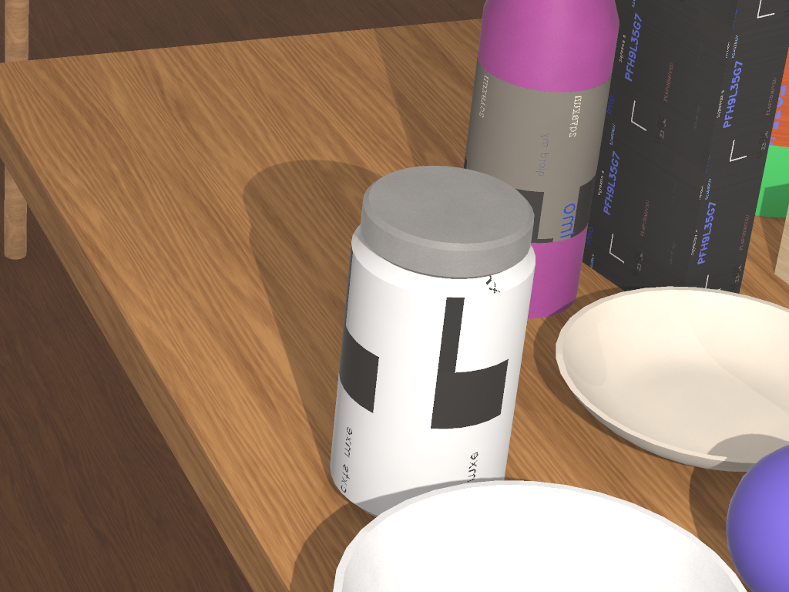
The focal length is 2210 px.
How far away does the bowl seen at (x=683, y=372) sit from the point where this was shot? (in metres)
0.977
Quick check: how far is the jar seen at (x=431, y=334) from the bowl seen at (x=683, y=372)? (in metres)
0.199
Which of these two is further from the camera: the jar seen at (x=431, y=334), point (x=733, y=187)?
point (x=733, y=187)
